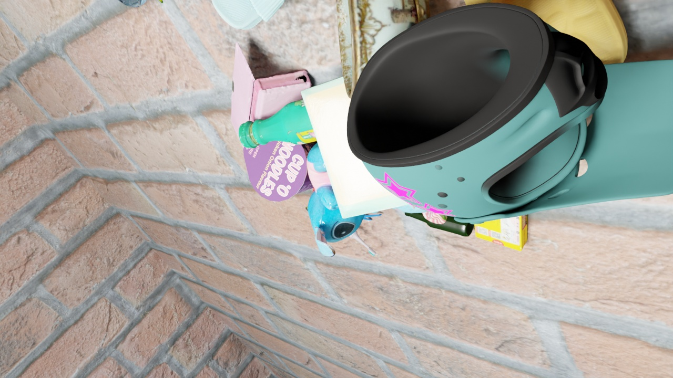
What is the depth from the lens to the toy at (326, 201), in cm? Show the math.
Opposite edges: (316, 144), (343, 239)
Real size across the line of sight ≈ 16.3 cm
Apparent size = √((343 − 316)² + (239 − 144)²) = 99 px
Focal length ≈ 480 px
Depth = focal length × real size / apparent size = 480 × 16.3 / 99 = 79.0 cm
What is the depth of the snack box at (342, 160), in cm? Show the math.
Opposite edges: (311, 87), (376, 211)
Real size across the line of sight ≈ 19.5 cm
Apparent size = √((376 − 311)² + (211 − 87)²) = 140 px
Depth = focal length × real size / apparent size = 480 × 19.5 / 140 = 66.9 cm
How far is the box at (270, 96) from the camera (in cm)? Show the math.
Opposite edges: (242, 51), (242, 143)
Real size across the line of sight ≈ 16.6 cm
Apparent size = 143 − 51 = 92 px
Depth = focal length × real size / apparent size = 480 × 16.6 / 92 = 86.6 cm
